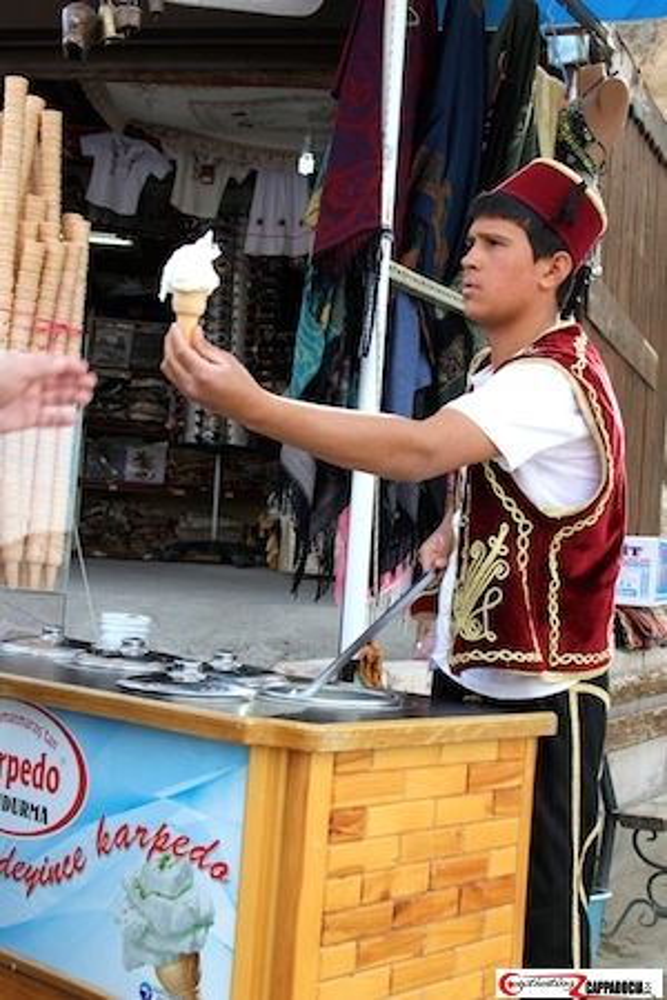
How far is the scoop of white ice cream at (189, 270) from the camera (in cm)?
188.6
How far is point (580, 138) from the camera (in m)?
4.695
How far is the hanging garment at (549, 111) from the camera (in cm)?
445.3
